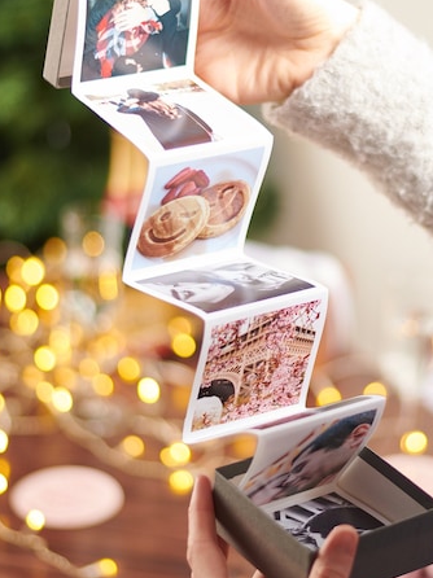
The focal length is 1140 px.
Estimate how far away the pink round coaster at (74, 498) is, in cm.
152.3
